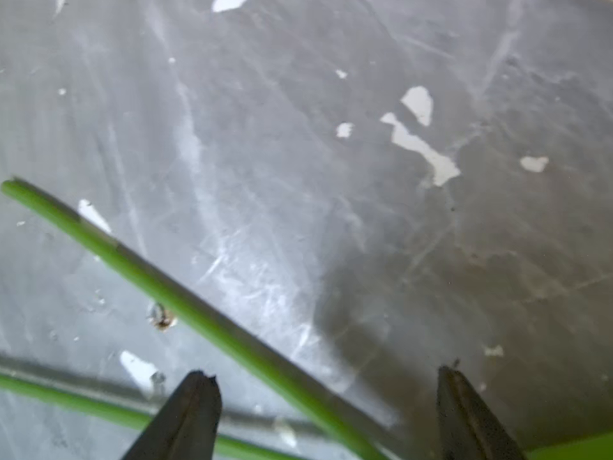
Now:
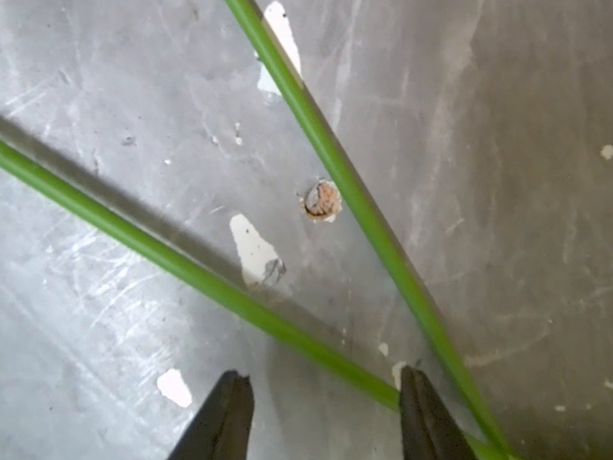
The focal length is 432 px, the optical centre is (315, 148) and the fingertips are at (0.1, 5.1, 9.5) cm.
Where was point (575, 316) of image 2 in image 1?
[406, 297]
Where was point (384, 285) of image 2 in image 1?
[231, 356]
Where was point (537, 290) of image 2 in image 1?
[355, 292]
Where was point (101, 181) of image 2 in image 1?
[54, 370]
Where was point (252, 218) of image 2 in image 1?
[131, 349]
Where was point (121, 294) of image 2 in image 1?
[91, 443]
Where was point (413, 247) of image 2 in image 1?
[237, 312]
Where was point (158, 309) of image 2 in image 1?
[112, 445]
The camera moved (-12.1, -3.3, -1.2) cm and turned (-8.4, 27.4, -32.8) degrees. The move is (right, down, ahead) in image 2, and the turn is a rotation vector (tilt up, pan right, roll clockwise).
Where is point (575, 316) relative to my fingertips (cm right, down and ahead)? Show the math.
Same point in image 1: (406, 297)
Lens distortion: small
With the camera's turn undone = (406, 297) rotated by (8.4, -27.4, 32.8) degrees = (126, 204)
Disparity in x = 126 - 575 = -449 px
Pixels from centre = 126 - 315 = -189 px
Depth = (focal length × move right - pixels from centre × move ahead) / disparity = (432 × (-12.1) - (-189) × (-1.2)) / (-449) = (-5227.2 - 226.8) / (-449) = -5454 / (-449) = 12.1 cm
Right of the camera ≈ 7.2 cm
Down from the camera ≈ 4.4 cm
From the fingertips = (right, down, depth) - fingertips = (7.2, 4.4, 12.1) - (0.1, 5.1, 9.5) = (7.1, -0.7, 2.6) cm
Between the fingers? no
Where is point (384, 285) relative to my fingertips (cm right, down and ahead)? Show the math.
Same point in image 1: (231, 356)
Lens distortion: small
With the camera's turn undone = (231, 356) rotated by (8.4, -27.4, 32.8) degrees = (-124, 172)
Disparity in x = -124 - 384 = -508 px
Pixels from centre = -124 - 315 = -439 px
Depth = (focal length × move right - pixels from centre × move ahead) / disparity = (432 × (-12.1) - (-439) × (-1.2)) / (-508) = (-5227.2 - 526.8) / (-508) = -5754 / (-508) = 11.3 cm
Right of the camera ≈ 1.8 cm
Down from the camera ≈ 3.3 cm
From the fingertips = (right, down, depth) - fingertips = (1.8, 3.3, 11.3) - (0.1, 5.1, 9.5) = (1.7, -1.8, 1.8) cm
Between the fingers? no
